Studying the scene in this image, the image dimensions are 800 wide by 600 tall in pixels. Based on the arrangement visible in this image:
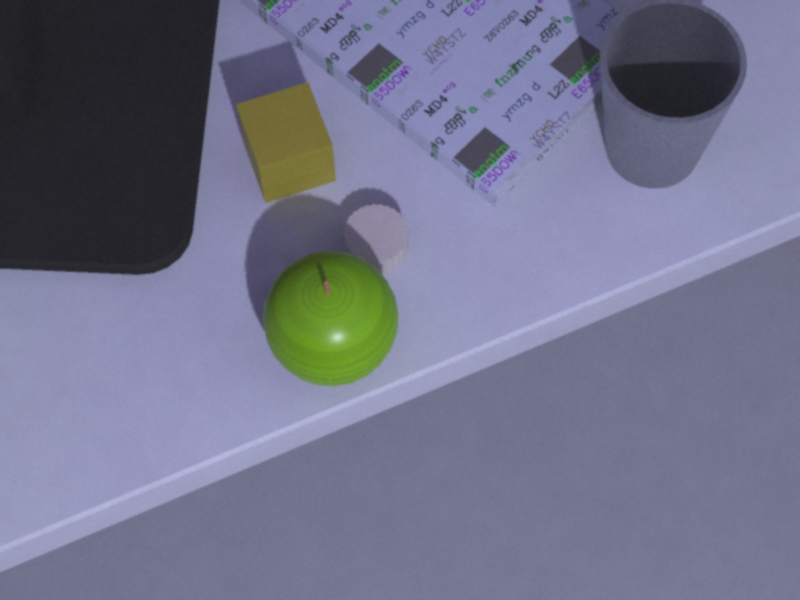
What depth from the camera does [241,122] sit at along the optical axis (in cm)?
89.3

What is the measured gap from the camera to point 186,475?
855 millimetres

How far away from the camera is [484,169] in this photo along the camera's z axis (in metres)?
0.902

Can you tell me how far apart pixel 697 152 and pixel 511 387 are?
2.359ft

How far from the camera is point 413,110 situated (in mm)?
916

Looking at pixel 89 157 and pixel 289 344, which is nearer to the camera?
pixel 289 344

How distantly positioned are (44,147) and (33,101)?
0.029 m

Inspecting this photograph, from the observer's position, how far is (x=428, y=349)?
2.875ft

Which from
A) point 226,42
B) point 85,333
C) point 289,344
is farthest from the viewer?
point 226,42

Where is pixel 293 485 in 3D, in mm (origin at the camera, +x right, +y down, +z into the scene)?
(-93, 162, 1544)

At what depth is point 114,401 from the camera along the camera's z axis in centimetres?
86.7

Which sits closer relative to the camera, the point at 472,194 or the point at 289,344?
the point at 289,344

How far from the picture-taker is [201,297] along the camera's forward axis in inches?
35.03

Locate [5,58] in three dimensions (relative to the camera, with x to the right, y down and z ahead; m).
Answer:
(-0.193, -0.118, 0.869)

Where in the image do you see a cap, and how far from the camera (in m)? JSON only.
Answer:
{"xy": [377, 237], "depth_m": 0.885}

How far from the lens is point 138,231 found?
35.20 inches

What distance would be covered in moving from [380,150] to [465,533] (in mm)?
666

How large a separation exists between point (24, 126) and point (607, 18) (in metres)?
0.311
